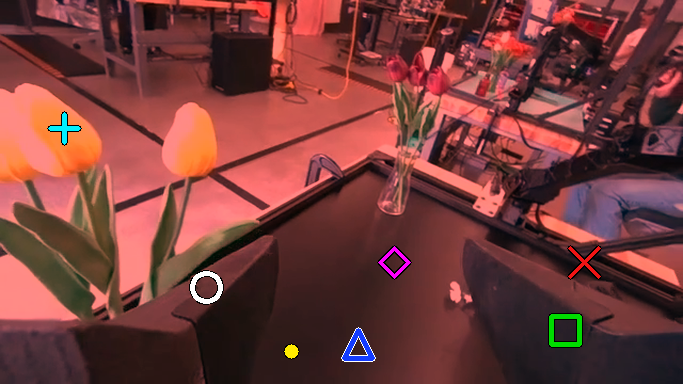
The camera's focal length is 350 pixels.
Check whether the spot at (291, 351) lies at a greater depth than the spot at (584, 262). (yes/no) no
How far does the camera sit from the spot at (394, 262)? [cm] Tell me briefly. It's 61.8 cm away.
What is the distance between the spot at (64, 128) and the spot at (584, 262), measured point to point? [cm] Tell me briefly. Looks like 86.2 cm.
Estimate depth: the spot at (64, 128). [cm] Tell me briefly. I'd estimate 18.1 cm.
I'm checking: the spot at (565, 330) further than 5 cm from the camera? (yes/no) yes
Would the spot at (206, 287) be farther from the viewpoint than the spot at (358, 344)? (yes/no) no
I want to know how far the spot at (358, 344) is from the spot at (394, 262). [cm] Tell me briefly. approx 18.6 cm
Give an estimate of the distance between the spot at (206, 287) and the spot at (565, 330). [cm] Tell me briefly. About 7.0 cm.
